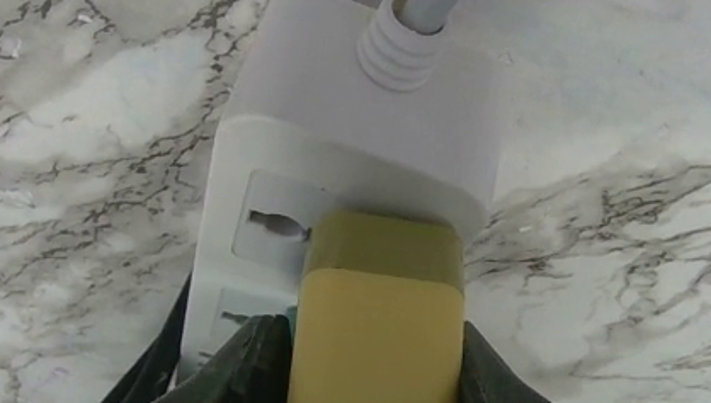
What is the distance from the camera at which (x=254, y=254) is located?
14.8 centimetres

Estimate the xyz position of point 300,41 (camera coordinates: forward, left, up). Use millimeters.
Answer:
(130, 9, 27)

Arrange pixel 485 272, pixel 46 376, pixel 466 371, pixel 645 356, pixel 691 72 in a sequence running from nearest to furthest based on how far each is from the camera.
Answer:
pixel 466 371, pixel 691 72, pixel 485 272, pixel 645 356, pixel 46 376

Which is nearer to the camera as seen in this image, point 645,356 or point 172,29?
point 172,29

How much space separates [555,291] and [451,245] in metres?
0.123

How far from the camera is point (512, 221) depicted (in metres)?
0.217

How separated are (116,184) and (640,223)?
6.05 inches

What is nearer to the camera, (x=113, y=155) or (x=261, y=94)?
(x=261, y=94)

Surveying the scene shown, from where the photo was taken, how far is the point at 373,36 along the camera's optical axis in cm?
12.8

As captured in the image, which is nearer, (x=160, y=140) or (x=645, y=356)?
(x=160, y=140)

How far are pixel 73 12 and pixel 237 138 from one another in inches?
3.06

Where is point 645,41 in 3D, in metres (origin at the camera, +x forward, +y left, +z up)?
(0.172, -0.068, 0.037)

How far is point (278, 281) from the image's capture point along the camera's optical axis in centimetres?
15.5

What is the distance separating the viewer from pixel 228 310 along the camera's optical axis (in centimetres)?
16.6

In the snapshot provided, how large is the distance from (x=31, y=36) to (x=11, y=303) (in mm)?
119

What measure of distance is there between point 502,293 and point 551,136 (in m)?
0.068

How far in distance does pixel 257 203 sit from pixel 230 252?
1.8cm

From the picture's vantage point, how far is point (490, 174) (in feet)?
0.427

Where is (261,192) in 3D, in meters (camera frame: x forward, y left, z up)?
(0.134, 0.017, 0.001)

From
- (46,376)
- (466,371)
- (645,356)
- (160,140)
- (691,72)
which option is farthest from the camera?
(46,376)

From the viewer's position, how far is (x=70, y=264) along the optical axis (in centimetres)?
24.6

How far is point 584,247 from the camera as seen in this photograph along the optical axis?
0.223 metres

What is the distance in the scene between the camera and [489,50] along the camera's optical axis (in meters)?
0.176
